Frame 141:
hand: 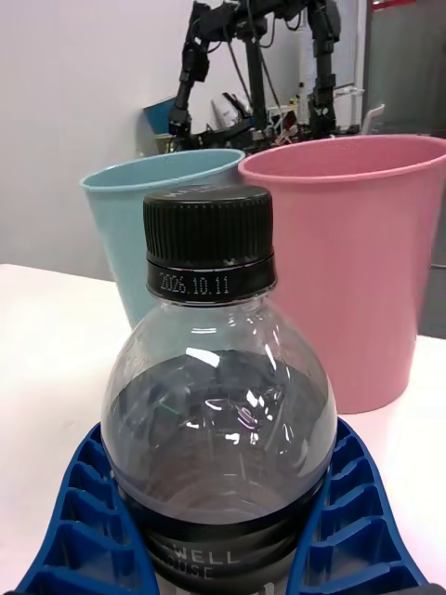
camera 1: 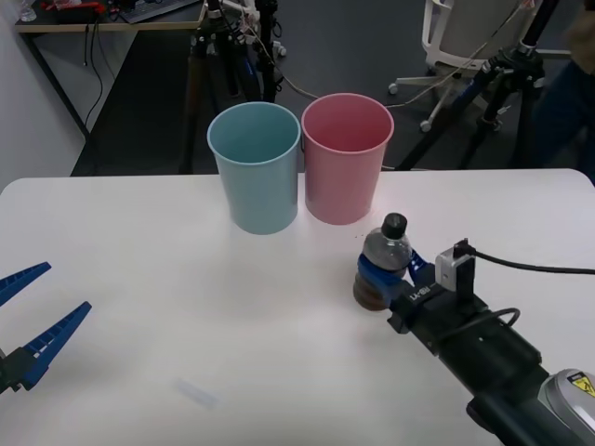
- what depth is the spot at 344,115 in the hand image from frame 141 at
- 4295 mm
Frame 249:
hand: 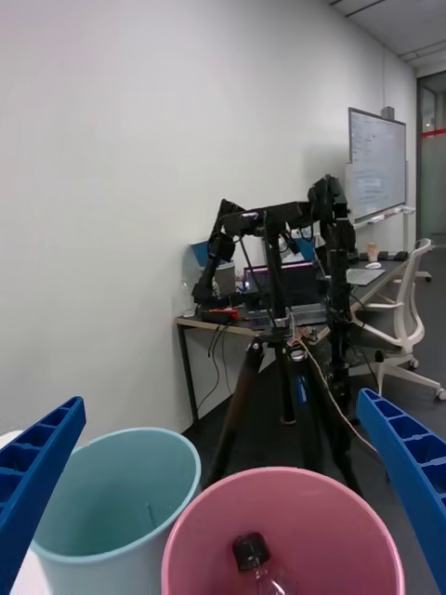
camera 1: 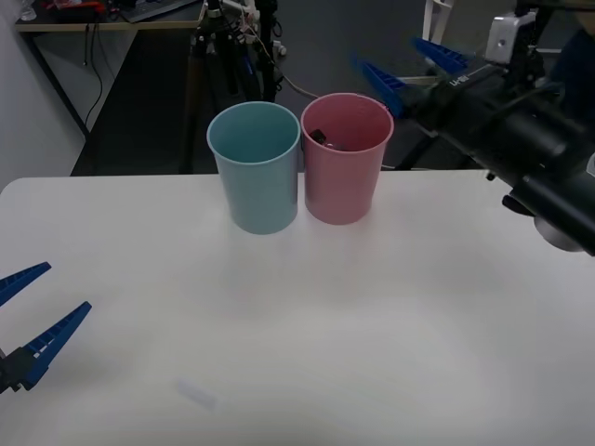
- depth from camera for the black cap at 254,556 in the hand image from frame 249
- 320 mm
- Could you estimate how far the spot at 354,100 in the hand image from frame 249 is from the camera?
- 3619 mm
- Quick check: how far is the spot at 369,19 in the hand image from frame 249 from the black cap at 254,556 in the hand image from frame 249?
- 4711 mm
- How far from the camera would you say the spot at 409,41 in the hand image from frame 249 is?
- 4291 mm
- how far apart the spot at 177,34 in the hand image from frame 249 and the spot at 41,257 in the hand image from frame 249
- 1365 mm
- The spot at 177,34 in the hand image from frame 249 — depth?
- 1841 mm
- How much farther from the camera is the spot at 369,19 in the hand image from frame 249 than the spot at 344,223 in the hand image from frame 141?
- 3361 mm
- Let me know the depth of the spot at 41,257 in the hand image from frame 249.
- 1397 mm
